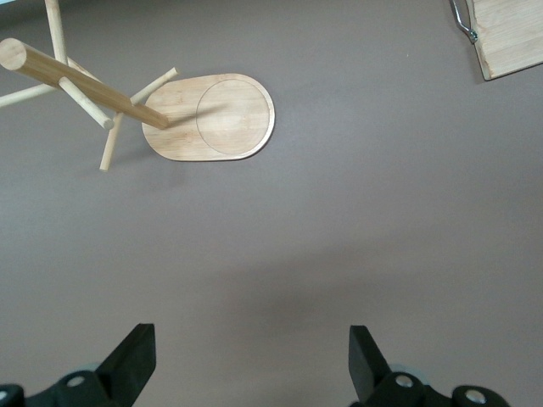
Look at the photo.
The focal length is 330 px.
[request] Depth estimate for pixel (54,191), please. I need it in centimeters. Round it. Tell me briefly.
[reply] Measured from the camera, pixel (54,191) is 56 cm away.
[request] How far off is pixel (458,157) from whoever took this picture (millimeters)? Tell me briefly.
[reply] From the viewpoint of this photo, pixel (458,157) is 510 mm away.
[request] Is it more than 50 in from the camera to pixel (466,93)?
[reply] No
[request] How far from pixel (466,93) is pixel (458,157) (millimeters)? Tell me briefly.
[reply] The Euclidean distance from pixel (458,157) to pixel (466,93) measures 97 mm.
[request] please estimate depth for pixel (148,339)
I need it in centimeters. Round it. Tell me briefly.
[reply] The z-distance from the camera to pixel (148,339) is 14 cm.
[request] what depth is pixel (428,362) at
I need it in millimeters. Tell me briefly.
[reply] The depth of pixel (428,362) is 540 mm.
